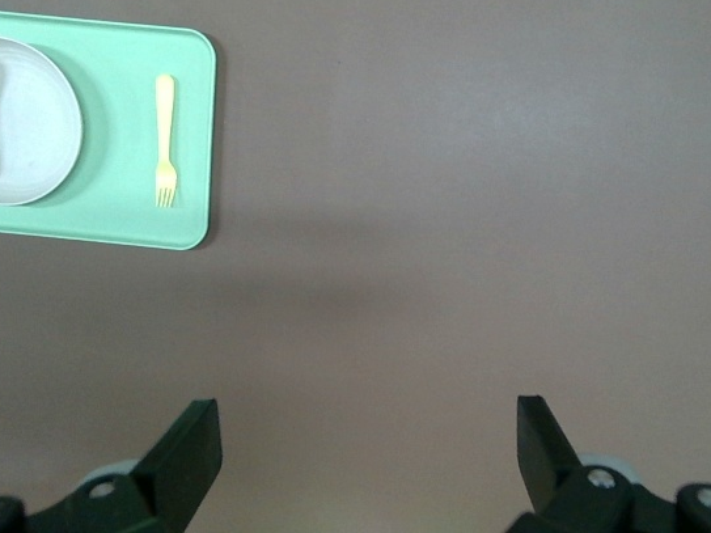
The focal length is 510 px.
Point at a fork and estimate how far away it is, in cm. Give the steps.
Position in the image: (165, 140)
Edges: (166, 75), (166, 207)
Span in the image = 207 - 75 = 132 px
True span ≈ 16.0 cm
Depth = focal length × true span / span in the image = 510 × 16.0 / 132 = 61.8 cm
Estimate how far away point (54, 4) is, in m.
0.60
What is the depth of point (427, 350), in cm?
64.3
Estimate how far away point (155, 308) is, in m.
0.65
